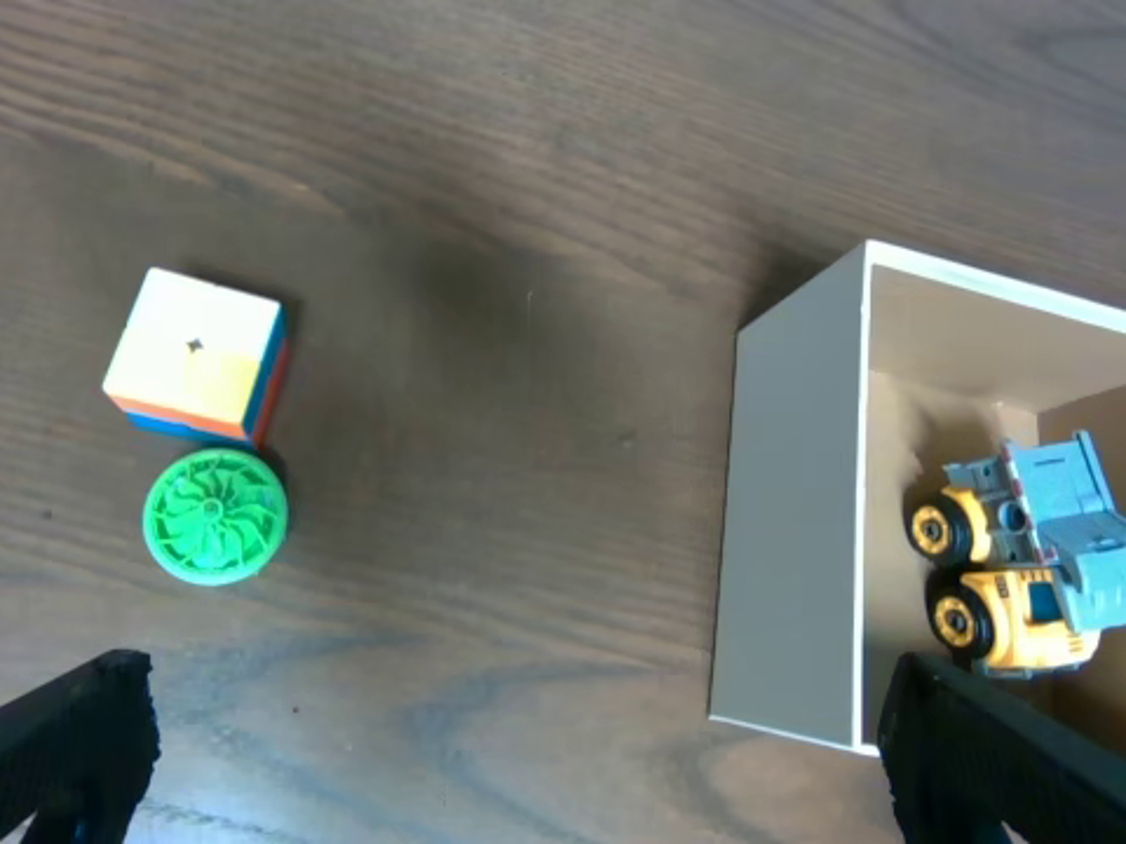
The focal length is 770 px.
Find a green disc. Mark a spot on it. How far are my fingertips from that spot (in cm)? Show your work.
Where the fingertips would meet: pixel (501, 692), depth ~ 9.5 cm
Green disc: pixel (216, 502), depth ~ 28.5 cm
Ahead = object depth - fingertip depth = 28.5 - 9.5 = 19.0 cm
Right of the fingertips ~ -10.8 cm
Down from the fingertips ~ -0.4 cm
Total distance = sqrt(ahead**2 + right**2 + down**2) = sqrt(19.0**2 + (-10.8)**2 + (-0.4)**2) = 21.9 cm
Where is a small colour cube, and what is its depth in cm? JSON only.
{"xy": [202, 350], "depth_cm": 27.5}
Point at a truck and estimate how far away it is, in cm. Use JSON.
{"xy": [1026, 538], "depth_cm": 32.2}
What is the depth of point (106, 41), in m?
0.35
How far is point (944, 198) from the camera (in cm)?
44.3
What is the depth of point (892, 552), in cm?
37.3
